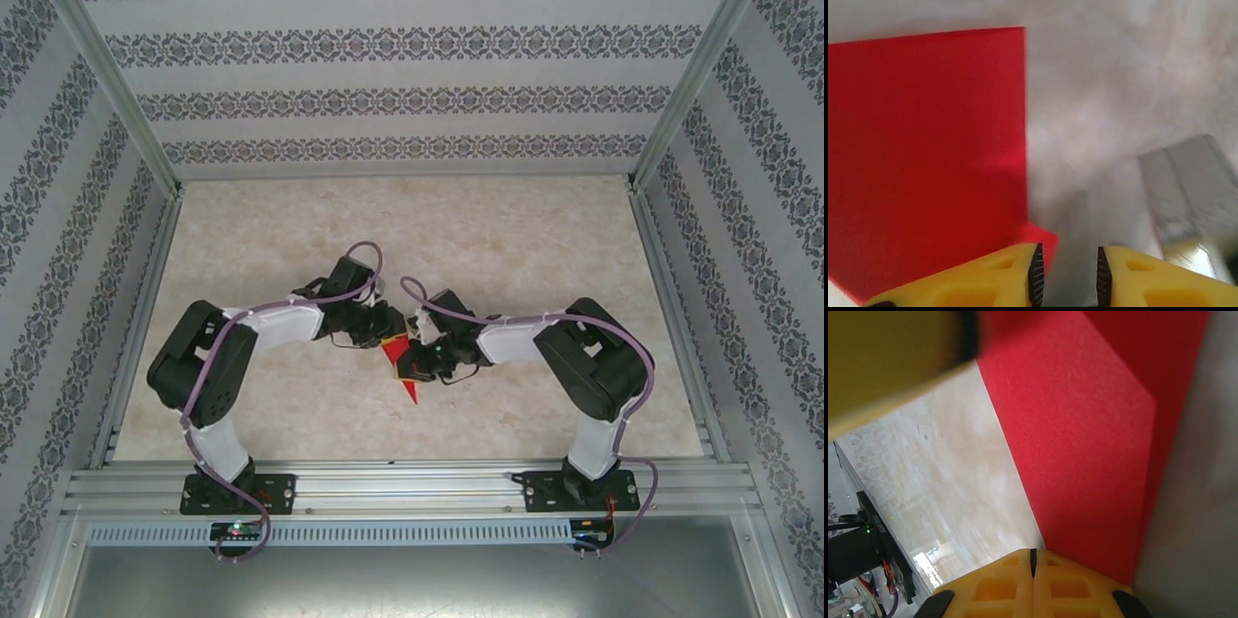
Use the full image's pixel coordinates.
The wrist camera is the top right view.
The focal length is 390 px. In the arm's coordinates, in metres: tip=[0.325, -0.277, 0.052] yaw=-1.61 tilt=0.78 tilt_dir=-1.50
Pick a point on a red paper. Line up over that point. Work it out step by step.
Red paper: pixel (896, 148)
Going straight down, the gripper lands at: (988, 202)
Gap right in the picture ≈ -0.023 m
Gap up in the picture ≈ 0.025 m
Picture right, in the arm's axes = (cos(yaw), sin(yaw)) = (cos(-1.61), sin(-1.61)) = (-0.039, -0.999)
Picture up, in the arm's axes = (-sin(yaw), cos(yaw)) = (0.999, -0.039)
Move = gap right * picture right + gap up * picture up = -0.023 * (-0.039, -0.999) + 0.025 * (0.999, -0.039) = (0.026, 0.022) m
Goal = tip + move = (0.325, -0.277) + (0.026, 0.022) = (0.351, -0.255) m
Distance to move = sqrt(0.026^2 + 0.022^2) = 0.034 m
Lined up already (within 0.02 m)? 0.034 >= 0.02, so no
